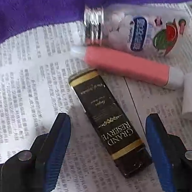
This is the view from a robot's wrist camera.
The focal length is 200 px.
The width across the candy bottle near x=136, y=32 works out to 36 millimetres.
